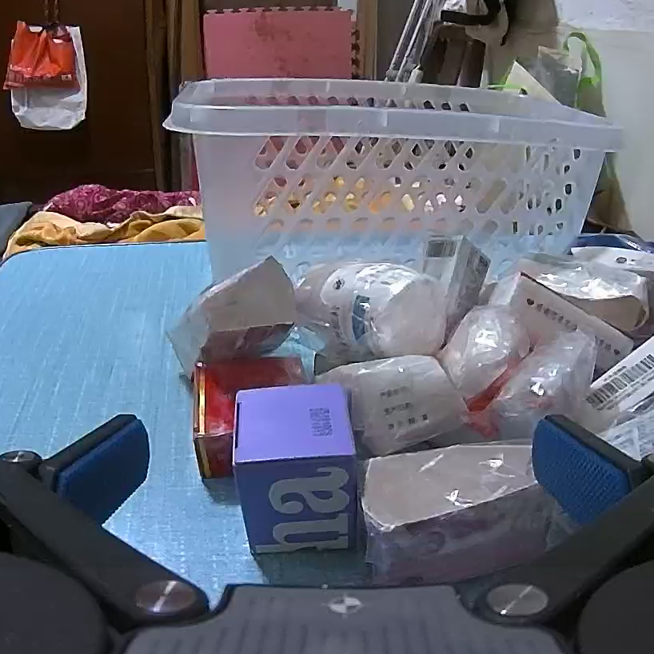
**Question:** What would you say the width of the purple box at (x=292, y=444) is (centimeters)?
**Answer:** 3.6

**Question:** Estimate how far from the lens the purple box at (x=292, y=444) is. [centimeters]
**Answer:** 17.3

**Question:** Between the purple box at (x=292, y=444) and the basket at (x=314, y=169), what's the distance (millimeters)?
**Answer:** 184

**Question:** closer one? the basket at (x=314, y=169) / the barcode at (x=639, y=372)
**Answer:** barcode

